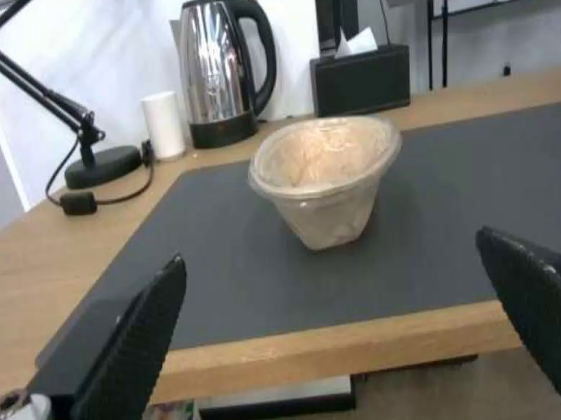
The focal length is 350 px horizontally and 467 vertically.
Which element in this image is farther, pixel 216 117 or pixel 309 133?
pixel 216 117

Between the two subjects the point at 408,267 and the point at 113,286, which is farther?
the point at 113,286

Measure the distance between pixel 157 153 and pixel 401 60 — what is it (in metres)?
0.514

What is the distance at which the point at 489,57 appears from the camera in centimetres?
256.6

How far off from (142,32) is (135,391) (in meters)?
0.858

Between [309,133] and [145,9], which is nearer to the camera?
[309,133]

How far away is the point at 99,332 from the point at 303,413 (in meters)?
1.306

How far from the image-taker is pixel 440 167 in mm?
434

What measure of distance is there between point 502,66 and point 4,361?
3102mm

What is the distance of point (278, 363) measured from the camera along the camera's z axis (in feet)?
0.706

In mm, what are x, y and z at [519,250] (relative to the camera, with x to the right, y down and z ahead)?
(66, 8, 93)

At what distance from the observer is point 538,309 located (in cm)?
8.7

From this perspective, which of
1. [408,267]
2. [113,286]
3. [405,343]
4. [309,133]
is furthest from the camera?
[309,133]

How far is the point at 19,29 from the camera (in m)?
0.841

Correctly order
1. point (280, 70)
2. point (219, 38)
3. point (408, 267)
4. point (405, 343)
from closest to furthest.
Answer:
point (405, 343), point (408, 267), point (219, 38), point (280, 70)

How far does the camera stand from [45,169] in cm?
95.7

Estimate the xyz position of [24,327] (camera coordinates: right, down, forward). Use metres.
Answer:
(-0.217, 0.075, 0.307)

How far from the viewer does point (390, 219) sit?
34.4cm

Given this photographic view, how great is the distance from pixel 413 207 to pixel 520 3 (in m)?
2.796

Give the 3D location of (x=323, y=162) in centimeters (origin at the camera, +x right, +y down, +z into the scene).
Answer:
(5.0, -4.1, 40.8)

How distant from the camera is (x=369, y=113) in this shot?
29.23 inches

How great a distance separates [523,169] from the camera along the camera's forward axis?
0.385 metres
